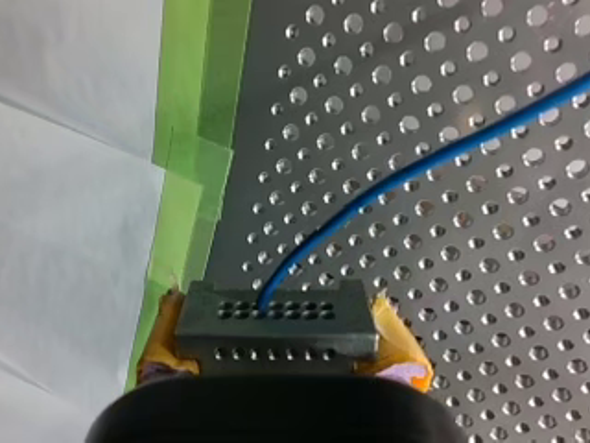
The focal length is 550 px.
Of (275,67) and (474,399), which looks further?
(474,399)

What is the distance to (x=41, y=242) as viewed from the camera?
0.405m

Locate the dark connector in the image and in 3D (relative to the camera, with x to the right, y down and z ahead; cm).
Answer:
(277, 320), at (-0.4, 2.1, 11.8)

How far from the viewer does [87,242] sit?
1.265 feet

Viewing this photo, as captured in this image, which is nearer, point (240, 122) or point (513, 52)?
point (513, 52)

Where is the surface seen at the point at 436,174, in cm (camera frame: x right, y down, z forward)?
(7.2, -2.4, 29.0)

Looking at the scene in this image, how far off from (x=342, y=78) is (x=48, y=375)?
1.140 feet

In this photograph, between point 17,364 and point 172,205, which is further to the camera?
point 17,364

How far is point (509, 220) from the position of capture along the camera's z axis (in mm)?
286

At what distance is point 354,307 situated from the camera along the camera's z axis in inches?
4.81

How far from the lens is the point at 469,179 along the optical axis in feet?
0.938

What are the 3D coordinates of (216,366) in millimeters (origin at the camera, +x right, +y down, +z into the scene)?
(-16, 30, 115)

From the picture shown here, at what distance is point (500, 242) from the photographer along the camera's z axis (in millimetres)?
292

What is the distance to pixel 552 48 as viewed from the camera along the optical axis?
0.258m

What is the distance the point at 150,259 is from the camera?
1.204ft

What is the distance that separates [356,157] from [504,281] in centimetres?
10.1

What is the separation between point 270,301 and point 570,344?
240mm

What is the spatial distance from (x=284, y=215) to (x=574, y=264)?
0.500 ft
